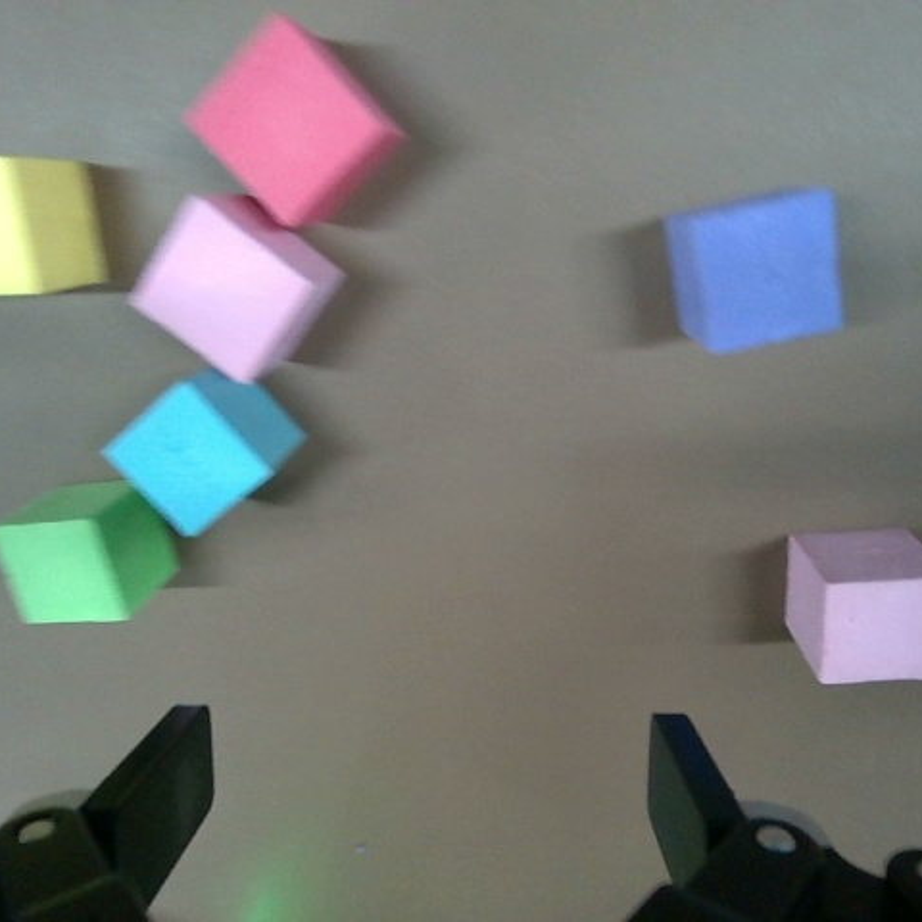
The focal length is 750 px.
From the camera's view, to which side is the pale pink block seen at column 231, row 279 displaced from the gripper, right or left?
left
Shifting the gripper to the camera's left: is that moving closer to the pale pink block seen at column 231, row 279?
yes
